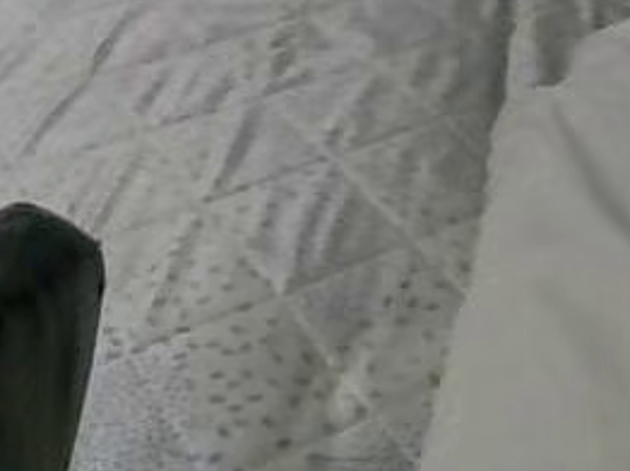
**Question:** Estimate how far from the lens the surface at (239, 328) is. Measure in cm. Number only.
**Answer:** 57.8

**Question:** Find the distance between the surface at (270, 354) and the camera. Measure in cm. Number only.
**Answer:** 56.3

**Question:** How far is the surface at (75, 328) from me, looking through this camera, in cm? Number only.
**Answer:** 9.4

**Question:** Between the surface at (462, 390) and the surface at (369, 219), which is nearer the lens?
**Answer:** surface at (462, 390)

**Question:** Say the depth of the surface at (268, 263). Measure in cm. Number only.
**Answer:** 61.8

